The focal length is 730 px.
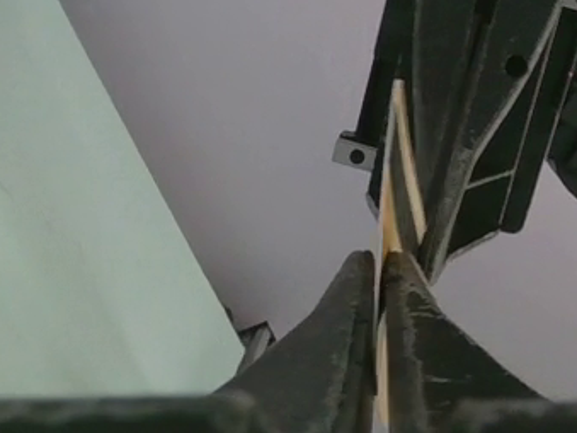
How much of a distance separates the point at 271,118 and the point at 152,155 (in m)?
0.122

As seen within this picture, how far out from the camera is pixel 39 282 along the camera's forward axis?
0.458 m

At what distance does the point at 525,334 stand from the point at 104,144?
0.447 m

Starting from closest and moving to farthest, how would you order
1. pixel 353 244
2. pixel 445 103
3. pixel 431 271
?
pixel 431 271 → pixel 445 103 → pixel 353 244

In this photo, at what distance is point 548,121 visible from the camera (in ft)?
0.851

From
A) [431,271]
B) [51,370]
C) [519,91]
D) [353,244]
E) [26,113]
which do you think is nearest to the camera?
[431,271]

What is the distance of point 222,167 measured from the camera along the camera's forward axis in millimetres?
725

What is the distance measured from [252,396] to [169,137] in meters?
0.659

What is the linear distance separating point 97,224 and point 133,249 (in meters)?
0.045

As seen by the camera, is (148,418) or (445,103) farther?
(445,103)

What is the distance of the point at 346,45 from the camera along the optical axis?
26.43 inches

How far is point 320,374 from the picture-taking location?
0.086 meters

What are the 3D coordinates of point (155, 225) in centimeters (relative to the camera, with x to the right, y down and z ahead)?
(-10.8, 0.7, 63.1)

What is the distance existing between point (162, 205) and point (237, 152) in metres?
0.100

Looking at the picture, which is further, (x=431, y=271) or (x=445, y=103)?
(x=445, y=103)

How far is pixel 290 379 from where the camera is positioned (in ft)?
0.277

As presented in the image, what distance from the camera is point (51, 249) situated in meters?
0.483

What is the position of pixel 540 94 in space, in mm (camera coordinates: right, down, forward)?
(93, -45, 258)

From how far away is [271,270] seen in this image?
753 millimetres

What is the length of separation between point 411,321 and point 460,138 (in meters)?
0.124

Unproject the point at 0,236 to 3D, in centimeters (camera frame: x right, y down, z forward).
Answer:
(-16.1, 1.0, 44.2)

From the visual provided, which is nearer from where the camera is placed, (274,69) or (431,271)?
(431,271)

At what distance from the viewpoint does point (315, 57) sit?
679mm
